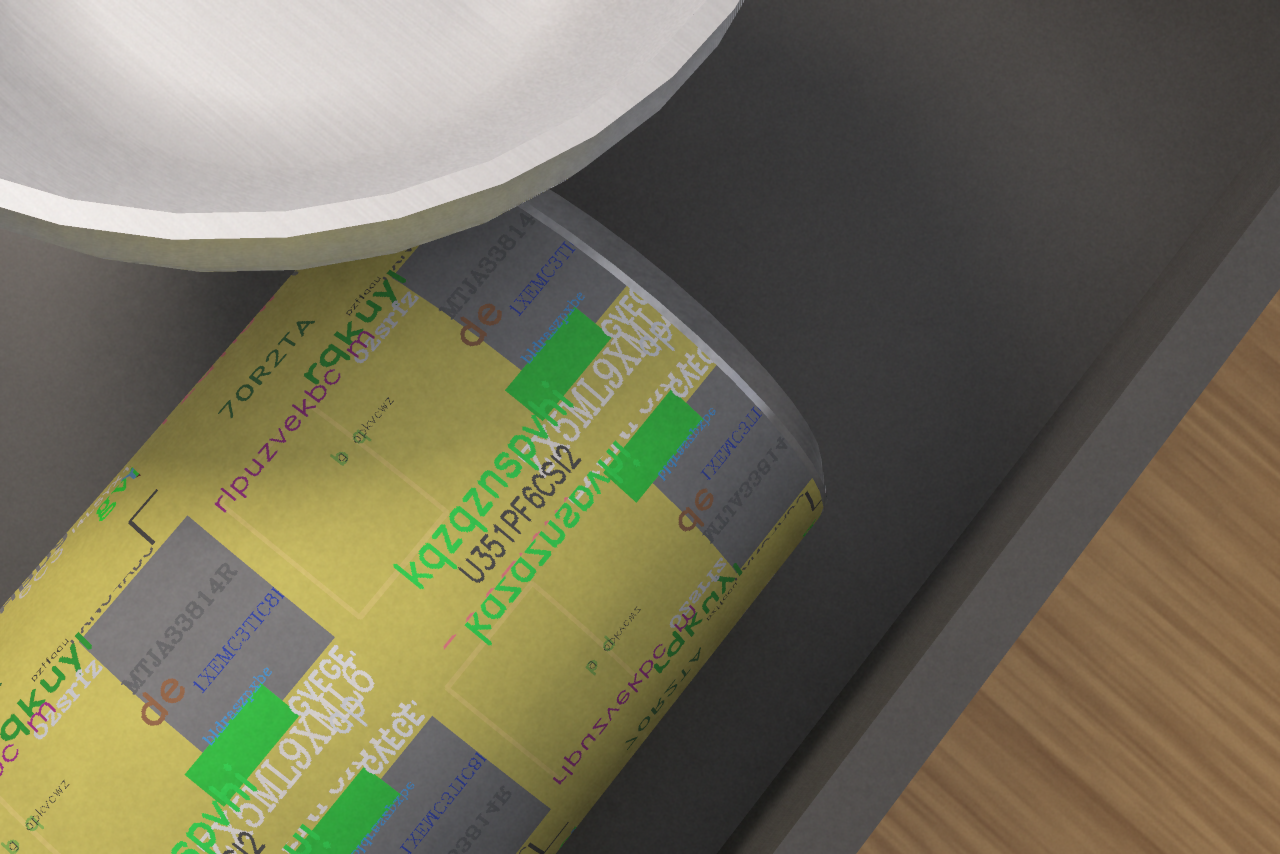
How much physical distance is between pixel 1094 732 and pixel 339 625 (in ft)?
0.425

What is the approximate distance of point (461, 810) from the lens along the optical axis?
210 millimetres

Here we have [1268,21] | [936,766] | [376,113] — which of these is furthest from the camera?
[1268,21]

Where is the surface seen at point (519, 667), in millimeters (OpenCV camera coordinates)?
(-14, 27, 209)

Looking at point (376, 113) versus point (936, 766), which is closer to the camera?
point (376, 113)

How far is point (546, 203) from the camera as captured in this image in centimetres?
21.7

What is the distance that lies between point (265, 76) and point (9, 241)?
0.079 m

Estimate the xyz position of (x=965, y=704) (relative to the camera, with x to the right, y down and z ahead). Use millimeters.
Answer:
(36, 31, 205)

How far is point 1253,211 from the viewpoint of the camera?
0.225 m

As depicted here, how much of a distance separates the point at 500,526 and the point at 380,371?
2.3 centimetres

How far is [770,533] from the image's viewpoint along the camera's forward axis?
0.228 metres

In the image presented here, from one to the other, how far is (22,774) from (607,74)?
0.104 meters

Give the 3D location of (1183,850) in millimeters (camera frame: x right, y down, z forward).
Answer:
(81, 63, 276)

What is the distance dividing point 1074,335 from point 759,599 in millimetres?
65

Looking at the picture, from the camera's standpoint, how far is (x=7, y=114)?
220mm

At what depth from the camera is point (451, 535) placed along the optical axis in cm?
20.6

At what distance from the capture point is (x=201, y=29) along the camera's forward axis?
232mm

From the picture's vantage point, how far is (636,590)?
21.5 cm

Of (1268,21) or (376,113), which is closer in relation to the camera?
(376,113)

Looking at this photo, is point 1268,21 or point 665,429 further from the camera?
point 1268,21

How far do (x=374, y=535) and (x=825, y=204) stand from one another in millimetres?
115

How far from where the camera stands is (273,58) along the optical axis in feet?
0.756

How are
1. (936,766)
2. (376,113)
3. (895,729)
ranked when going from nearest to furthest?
(895,729), (376,113), (936,766)
